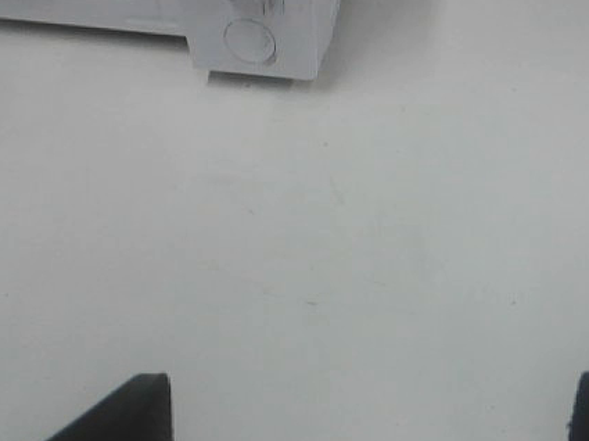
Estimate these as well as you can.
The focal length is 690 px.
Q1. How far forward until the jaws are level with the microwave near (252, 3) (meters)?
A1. 0.386

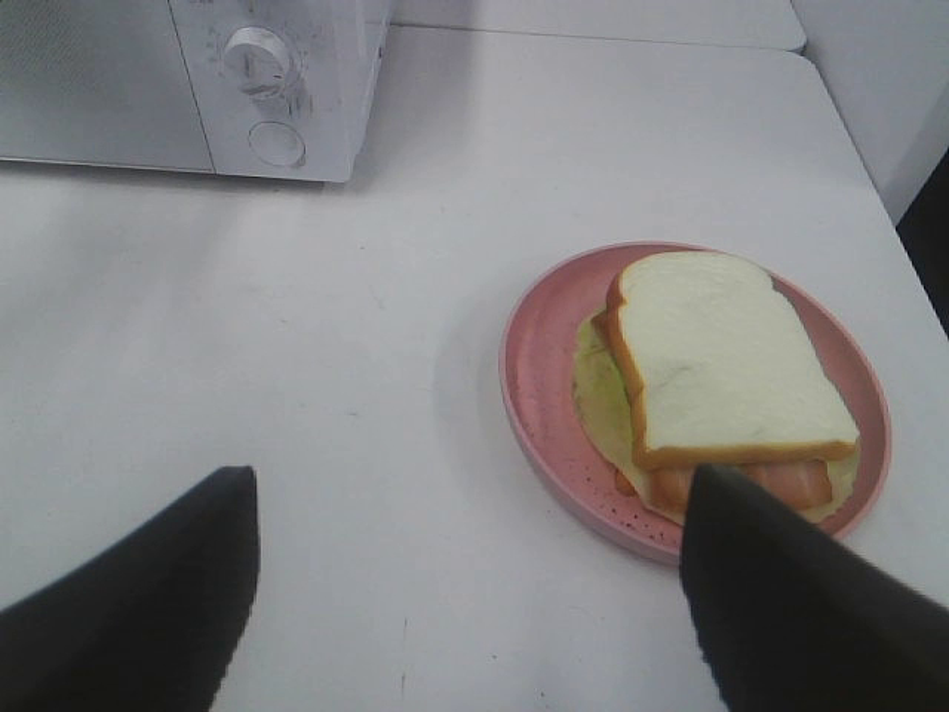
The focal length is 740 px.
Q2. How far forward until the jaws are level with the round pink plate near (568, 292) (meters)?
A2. 0.333

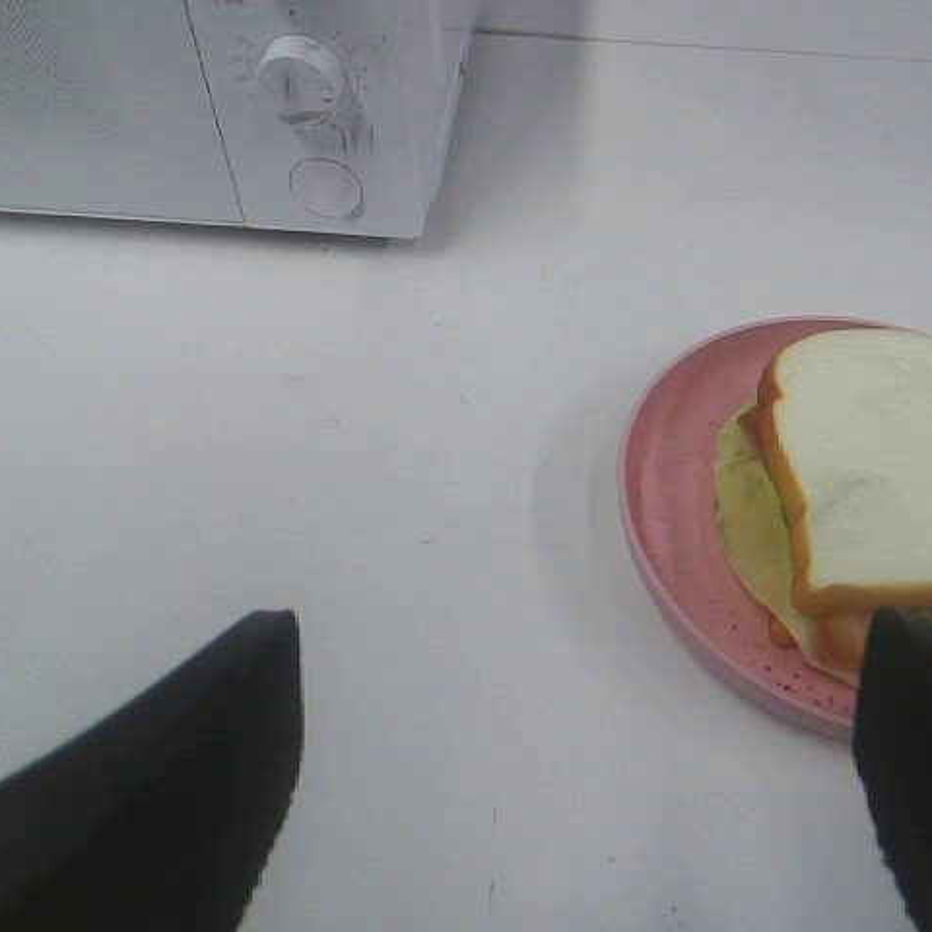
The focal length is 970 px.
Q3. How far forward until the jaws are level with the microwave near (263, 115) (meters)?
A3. 0.383

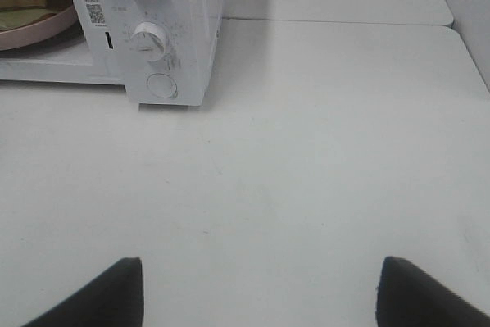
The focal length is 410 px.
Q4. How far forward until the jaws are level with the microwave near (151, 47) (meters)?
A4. 0.361

